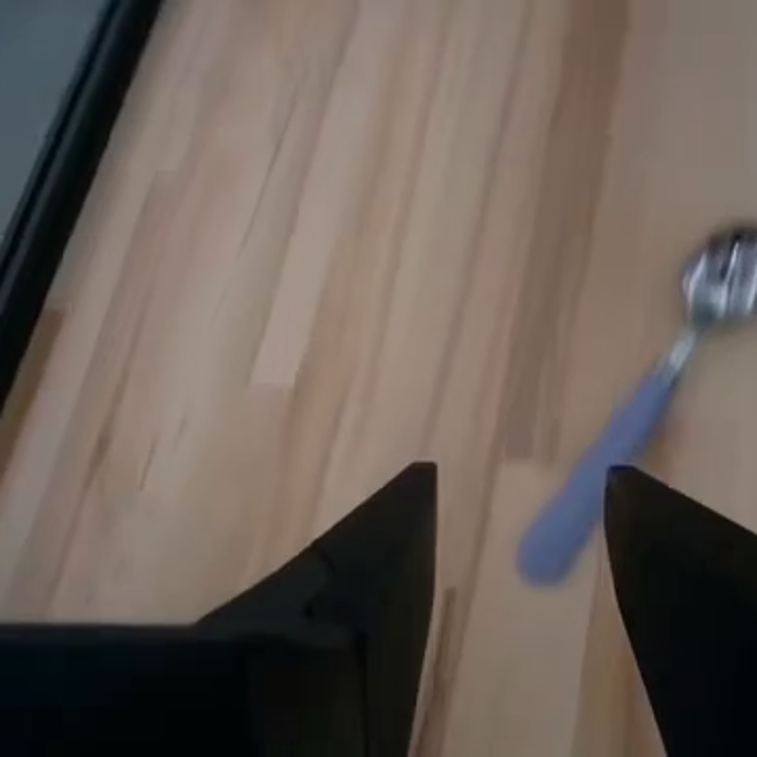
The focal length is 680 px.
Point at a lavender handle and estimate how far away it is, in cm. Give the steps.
Position in the image: (562, 526)
Edges: (528, 580), (670, 366)
Size in the image = sqrt((670 - 528)^2 + (580 - 366)^2) = 257 px
Actual size ≈ 9.6 cm
Depth = focal length * actual size / size in the image = 680 * 9.6 / 257 = 25.4 cm
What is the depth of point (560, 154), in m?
0.305
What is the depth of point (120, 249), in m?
0.349
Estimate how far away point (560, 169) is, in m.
0.302
